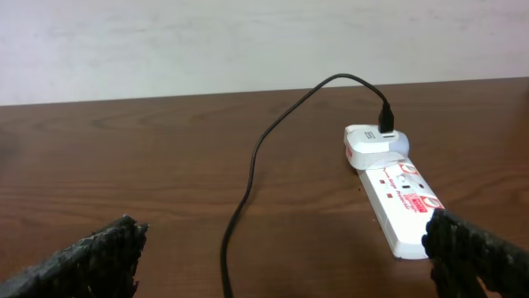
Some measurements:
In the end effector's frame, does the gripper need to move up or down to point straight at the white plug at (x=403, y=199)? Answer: Down
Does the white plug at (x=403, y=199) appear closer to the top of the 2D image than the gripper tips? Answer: Yes
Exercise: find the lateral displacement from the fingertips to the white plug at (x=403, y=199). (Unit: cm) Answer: Right 12.7 centimetres
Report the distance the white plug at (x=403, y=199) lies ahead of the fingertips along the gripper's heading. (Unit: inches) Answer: 6.5 inches
